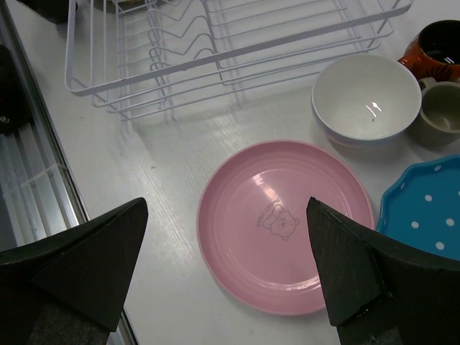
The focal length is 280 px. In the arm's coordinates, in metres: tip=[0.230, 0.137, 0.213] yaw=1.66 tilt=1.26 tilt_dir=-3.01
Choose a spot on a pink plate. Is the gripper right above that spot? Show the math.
Pink plate: pixel (254, 242)
Spot straight below the gripper: (257, 249)
Error right in the image: about -0.003 m
Error up in the image: about 0.008 m
Image right, in the arm's axes = (cos(yaw), sin(yaw)) = (cos(1.66), sin(1.66)) = (-0.089, 0.996)
Image up, in the arm's axes = (-sin(yaw), cos(yaw)) = (-0.996, -0.089)
Move = error right * image right + error up * image up = -0.003 * (-0.089, 0.996) + 0.008 * (-0.996, -0.089) = (-0.008, -0.004) m
Goal = tip + move = (0.230, 0.137) + (-0.008, -0.004) = (0.222, 0.133) m
Distance to move = sqrt((-0.008)^2 + (-0.004)^2) = 0.009 m
Lined up (within 0.02 m)? 0.009 < 0.02, so yes
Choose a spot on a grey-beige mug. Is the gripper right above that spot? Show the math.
Grey-beige mug: pixel (435, 129)
Spot straight below the gripper: (257, 249)
Error right in the image: about 0.203 m
Error up in the image: about 0.121 m
Image right, in the arm's axes = (cos(yaw), sin(yaw)) = (cos(1.66), sin(1.66)) = (-0.089, 0.996)
Image up, in the arm's axes = (-sin(yaw), cos(yaw)) = (-0.996, -0.089)
Move = error right * image right + error up * image up = 0.203 * (-0.089, 0.996) + 0.121 * (-0.996, -0.089) = (-0.139, 0.191) m
Goal = tip + move = (0.230, 0.137) + (-0.139, 0.191) = (0.091, 0.328) m
Distance to move = sqrt((-0.139)^2 + 0.191^2) = 0.236 m
Lined up (within 0.02 m)? 0.236 >= 0.02, so no
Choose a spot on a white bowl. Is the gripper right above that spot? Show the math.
White bowl: pixel (366, 96)
Spot straight below the gripper: (257, 249)
Error right in the image: about 0.145 m
Error up in the image: about 0.185 m
Image right, in the arm's axes = (cos(yaw), sin(yaw)) = (cos(1.66), sin(1.66)) = (-0.089, 0.996)
Image up, in the arm's axes = (-sin(yaw), cos(yaw)) = (-0.996, -0.089)
Move = error right * image right + error up * image up = 0.145 * (-0.089, 0.996) + 0.185 * (-0.996, -0.089) = (-0.197, 0.128) m
Goal = tip + move = (0.230, 0.137) + (-0.197, 0.128) = (0.033, 0.265) m
Distance to move = sqrt((-0.197)^2 + 0.128^2) = 0.235 m
Lined up (within 0.02 m)? 0.235 >= 0.02, so no
